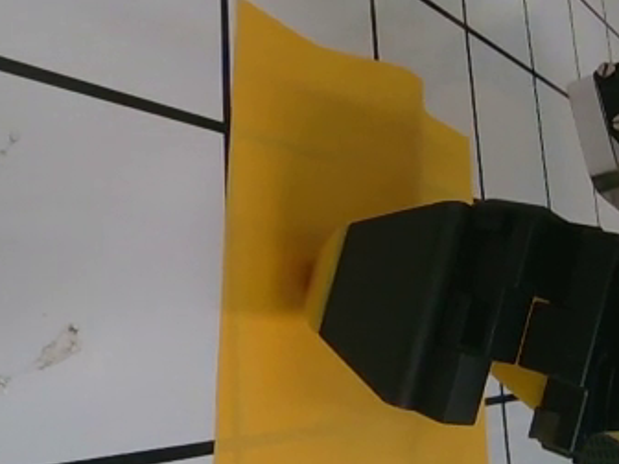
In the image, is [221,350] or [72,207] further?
[221,350]

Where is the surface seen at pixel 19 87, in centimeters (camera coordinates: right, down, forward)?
(-7.4, -3.7, 17.6)

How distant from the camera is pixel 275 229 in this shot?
25.3cm

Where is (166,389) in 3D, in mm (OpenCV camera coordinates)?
(-41, 44, 205)

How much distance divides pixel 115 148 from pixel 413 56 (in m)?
0.199

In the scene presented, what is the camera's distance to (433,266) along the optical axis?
0.684 ft

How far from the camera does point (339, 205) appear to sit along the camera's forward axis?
0.288 m

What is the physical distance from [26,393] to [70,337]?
0.018 meters

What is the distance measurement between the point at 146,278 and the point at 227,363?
0.135ft

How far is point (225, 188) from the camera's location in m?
0.235

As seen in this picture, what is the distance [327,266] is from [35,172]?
0.099 metres

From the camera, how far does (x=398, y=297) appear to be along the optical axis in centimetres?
21.4

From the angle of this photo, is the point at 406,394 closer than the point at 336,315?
Yes

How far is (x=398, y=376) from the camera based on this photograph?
208 millimetres

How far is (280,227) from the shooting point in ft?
0.841

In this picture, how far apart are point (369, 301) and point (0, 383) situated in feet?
0.351

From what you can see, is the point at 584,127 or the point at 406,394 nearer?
the point at 406,394

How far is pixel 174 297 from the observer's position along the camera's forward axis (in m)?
0.211

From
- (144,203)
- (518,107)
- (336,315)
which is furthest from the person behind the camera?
(518,107)

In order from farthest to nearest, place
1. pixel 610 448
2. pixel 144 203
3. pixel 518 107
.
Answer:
pixel 518 107 > pixel 144 203 > pixel 610 448

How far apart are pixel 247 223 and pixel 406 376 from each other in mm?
72

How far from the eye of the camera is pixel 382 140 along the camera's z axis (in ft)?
1.054

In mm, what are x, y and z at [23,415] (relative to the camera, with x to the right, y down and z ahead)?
(-68, 43, 167)
